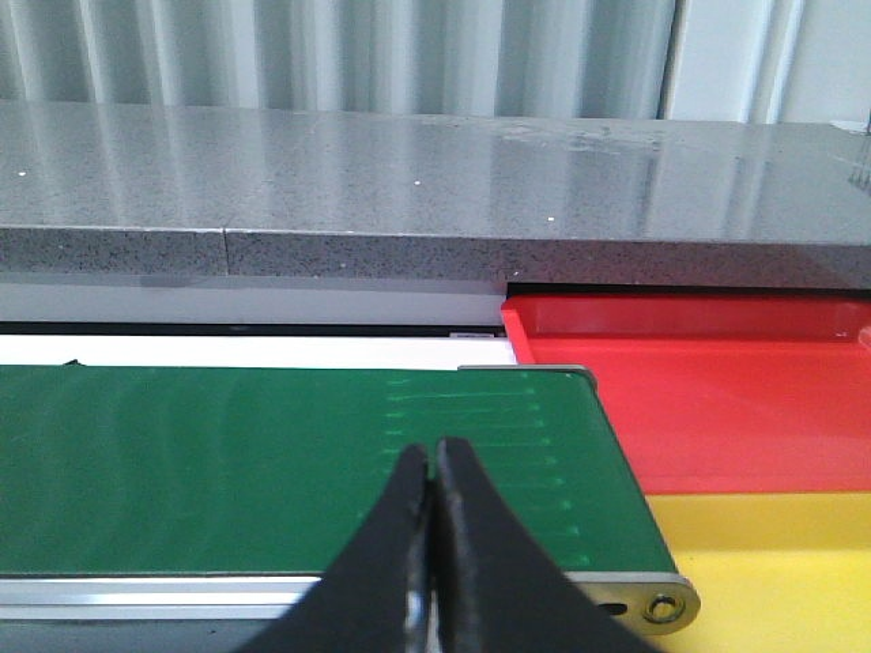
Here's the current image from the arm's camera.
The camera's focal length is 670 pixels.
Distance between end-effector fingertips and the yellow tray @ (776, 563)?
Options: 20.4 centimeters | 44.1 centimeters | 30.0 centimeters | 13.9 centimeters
30.0 centimeters
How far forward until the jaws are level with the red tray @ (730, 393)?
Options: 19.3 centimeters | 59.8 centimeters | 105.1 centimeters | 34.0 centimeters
34.0 centimeters
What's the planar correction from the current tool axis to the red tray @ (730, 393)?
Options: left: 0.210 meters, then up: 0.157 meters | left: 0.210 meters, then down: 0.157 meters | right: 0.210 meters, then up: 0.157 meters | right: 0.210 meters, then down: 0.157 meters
right: 0.210 meters, then down: 0.157 meters
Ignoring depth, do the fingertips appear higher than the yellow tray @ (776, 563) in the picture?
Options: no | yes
yes
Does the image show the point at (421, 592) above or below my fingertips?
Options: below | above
below
